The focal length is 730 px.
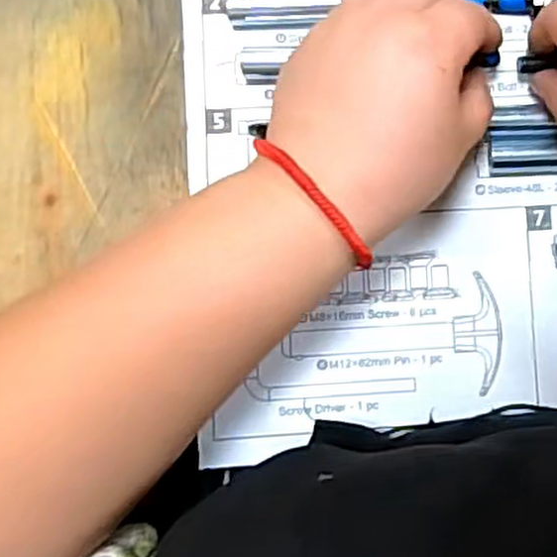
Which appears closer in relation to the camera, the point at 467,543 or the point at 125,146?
the point at 467,543

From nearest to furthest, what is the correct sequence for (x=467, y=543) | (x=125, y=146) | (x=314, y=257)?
(x=467, y=543) < (x=314, y=257) < (x=125, y=146)

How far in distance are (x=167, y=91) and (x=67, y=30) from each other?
5.9cm

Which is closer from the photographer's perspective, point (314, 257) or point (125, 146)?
point (314, 257)

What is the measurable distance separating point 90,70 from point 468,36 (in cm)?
20.1

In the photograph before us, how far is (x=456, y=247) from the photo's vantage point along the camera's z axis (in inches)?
13.85

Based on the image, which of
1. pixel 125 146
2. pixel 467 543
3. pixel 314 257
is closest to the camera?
pixel 467 543

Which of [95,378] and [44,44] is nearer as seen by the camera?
[95,378]

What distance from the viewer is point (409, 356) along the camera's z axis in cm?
36.0

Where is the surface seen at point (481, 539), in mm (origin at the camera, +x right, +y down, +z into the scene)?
(58, 72, 210)

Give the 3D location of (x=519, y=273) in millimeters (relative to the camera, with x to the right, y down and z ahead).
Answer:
(119, -2, 348)

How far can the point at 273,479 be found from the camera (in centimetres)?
24.9

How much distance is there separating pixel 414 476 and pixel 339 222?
0.089 m

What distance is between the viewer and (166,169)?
37.5cm

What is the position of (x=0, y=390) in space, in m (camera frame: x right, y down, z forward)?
(-0.093, 0.036, 0.283)

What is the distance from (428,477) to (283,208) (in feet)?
0.338

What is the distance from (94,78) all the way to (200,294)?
0.164 metres

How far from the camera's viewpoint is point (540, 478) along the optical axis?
228 mm

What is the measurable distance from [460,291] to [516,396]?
0.189ft

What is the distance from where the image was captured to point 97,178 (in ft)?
1.251

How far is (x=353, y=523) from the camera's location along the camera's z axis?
0.221 m

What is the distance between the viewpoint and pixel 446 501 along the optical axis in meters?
0.226

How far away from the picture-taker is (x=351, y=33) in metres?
0.267
